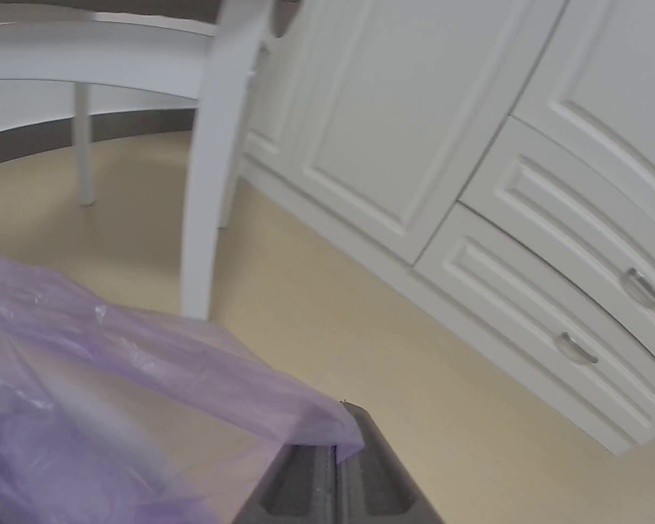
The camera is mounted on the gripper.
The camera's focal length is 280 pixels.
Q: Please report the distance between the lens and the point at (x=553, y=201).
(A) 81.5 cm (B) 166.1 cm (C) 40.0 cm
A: C
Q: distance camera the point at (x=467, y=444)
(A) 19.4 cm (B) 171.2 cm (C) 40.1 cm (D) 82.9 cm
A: C
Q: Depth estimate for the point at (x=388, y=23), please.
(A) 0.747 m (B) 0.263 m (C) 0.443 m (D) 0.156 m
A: C
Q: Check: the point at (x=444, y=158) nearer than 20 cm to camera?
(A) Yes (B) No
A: B
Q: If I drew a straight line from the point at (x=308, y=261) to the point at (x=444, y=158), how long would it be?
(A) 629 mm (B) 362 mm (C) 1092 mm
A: B
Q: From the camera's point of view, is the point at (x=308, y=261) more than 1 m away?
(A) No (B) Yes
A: A
